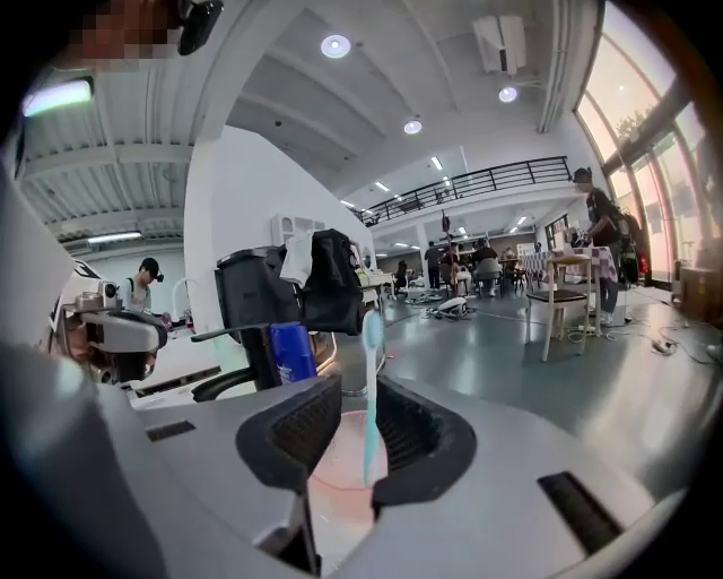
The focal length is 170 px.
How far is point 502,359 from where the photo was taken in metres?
1.00

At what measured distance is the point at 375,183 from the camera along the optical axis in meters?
6.04

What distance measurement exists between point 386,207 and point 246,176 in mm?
5194

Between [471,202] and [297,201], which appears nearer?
[297,201]

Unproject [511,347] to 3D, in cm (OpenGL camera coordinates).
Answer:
(128.4, -43.6, -109.5)

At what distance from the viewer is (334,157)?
5314 mm

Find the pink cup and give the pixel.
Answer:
(337,475)

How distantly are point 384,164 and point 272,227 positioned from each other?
5158 mm

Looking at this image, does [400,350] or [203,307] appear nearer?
[203,307]

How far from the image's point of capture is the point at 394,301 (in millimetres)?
4413

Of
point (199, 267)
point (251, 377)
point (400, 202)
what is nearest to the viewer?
point (251, 377)

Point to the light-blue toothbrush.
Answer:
[371, 396]

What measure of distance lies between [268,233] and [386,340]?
236.0cm

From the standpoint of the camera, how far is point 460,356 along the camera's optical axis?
3.949 feet

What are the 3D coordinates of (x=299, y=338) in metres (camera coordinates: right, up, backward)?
(-0.056, -0.043, -0.163)

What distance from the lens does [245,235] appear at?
215.4 centimetres

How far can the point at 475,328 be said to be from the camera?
1.69 metres

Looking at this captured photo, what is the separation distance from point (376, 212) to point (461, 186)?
130.00 inches

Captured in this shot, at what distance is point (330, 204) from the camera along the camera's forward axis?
11.503 feet
